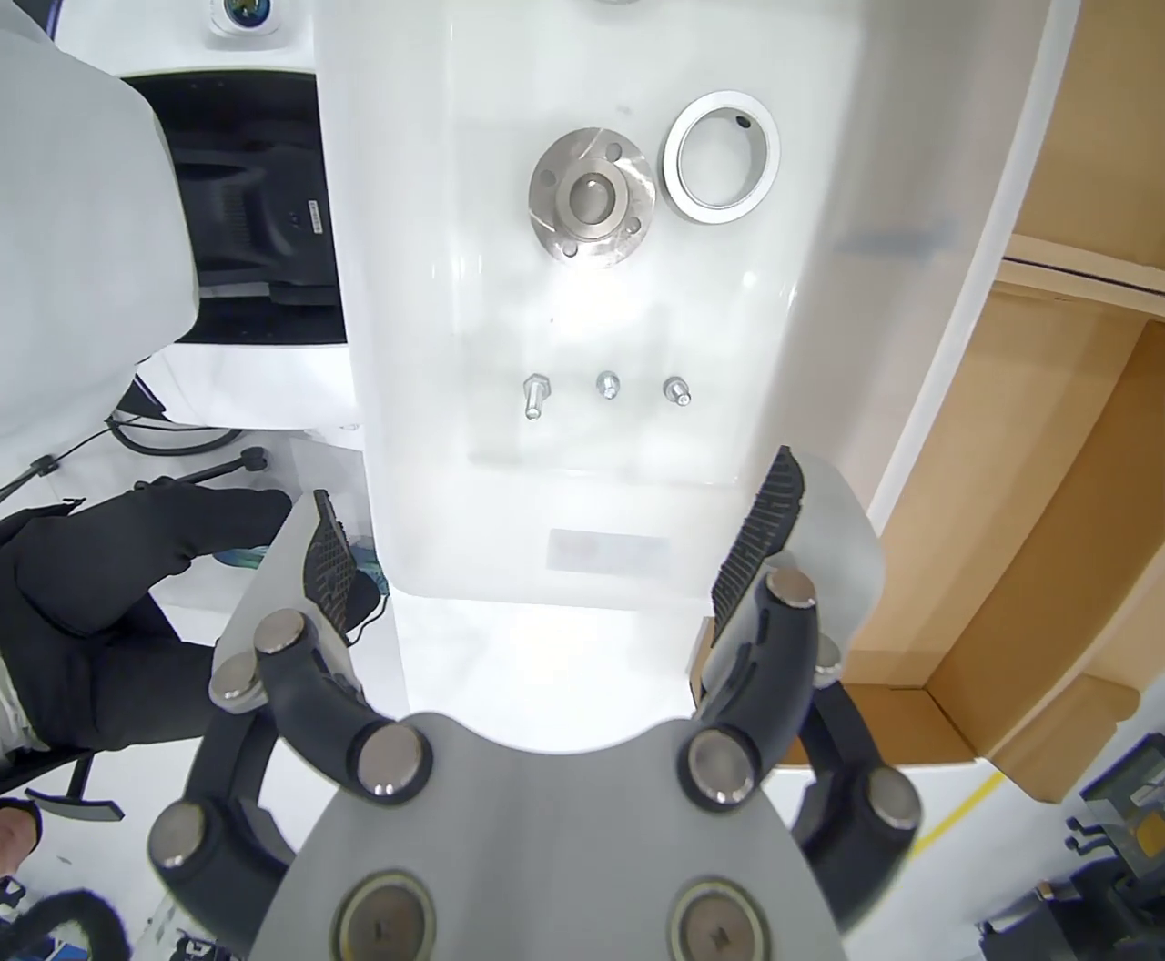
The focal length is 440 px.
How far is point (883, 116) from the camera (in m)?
0.16
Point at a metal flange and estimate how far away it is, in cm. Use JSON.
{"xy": [592, 197], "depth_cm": 18.1}
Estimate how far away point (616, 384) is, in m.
0.23
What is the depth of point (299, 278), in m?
0.60
